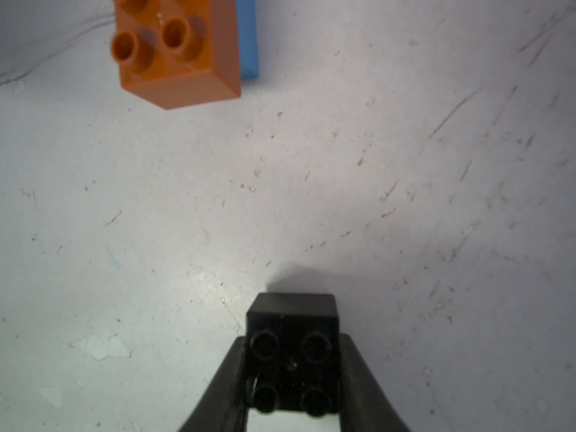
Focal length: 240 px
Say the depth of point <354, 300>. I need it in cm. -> The depth is 9.7 cm.
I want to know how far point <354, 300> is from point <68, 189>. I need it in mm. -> It's about 153 mm.
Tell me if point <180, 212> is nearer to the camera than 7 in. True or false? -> True.
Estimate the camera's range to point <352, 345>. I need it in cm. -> Roughly 8.6 cm from the viewpoint.
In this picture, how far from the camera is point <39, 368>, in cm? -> Point <39, 368> sits about 14.1 cm away.
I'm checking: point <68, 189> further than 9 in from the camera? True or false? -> False.
